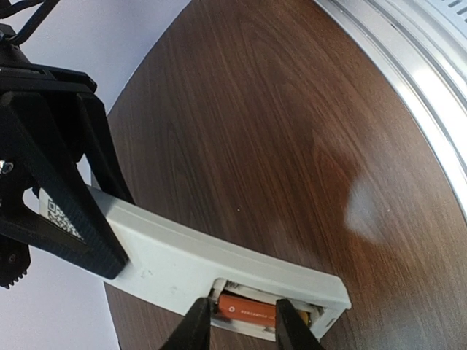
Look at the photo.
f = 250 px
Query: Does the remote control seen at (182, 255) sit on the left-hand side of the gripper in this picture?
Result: Yep.
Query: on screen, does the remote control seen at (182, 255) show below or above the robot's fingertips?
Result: In the shot, the remote control seen at (182, 255) is above the robot's fingertips.
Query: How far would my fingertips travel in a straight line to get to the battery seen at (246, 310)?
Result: Around 0.3 cm to the battery seen at (246, 310).
